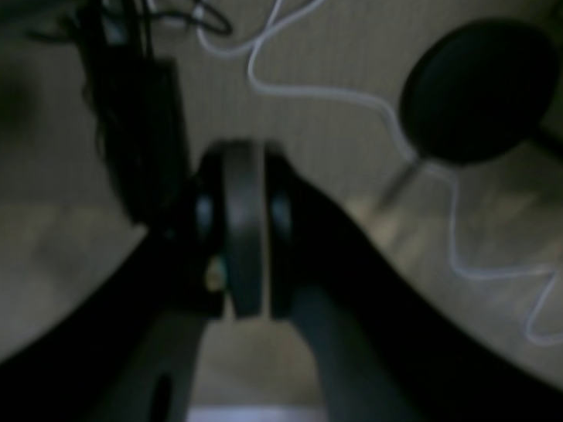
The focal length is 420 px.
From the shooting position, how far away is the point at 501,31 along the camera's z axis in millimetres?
634

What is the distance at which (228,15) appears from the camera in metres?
0.55

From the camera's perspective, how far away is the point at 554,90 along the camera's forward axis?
2.309 feet

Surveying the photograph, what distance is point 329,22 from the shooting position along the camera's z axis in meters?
0.57

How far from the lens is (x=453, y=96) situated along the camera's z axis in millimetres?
689

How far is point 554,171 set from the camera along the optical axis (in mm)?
799
